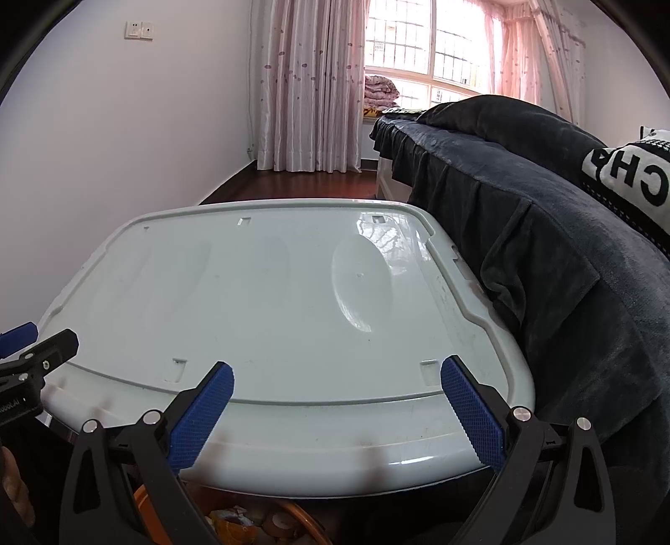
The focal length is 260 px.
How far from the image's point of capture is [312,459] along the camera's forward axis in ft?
0.480

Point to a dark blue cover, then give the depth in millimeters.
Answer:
(545,235), 188 millimeters

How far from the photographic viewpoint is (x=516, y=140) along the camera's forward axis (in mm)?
403

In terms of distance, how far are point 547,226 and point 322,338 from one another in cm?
24.7

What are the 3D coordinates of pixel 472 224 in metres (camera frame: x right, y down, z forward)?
(0.194, -0.095, 0.325)

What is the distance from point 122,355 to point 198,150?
1246 mm

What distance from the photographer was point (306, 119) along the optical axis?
1.580m

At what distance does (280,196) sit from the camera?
1.499 metres

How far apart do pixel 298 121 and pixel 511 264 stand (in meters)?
1.879

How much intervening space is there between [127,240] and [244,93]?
5.447ft

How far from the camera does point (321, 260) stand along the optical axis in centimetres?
32.5

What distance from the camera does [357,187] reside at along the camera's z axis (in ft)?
5.424

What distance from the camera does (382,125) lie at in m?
1.006

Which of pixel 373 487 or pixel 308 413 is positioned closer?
pixel 373 487

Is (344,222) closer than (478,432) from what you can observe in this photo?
No

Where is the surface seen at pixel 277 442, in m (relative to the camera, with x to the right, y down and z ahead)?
(-0.042, 0.106, 0.155)

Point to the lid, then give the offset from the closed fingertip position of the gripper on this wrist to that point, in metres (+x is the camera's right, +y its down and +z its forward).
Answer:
(268, 302), offset (-0.074, -0.024, 0.136)

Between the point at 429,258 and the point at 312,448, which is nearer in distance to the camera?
the point at 312,448

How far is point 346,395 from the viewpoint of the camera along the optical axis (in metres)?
0.187
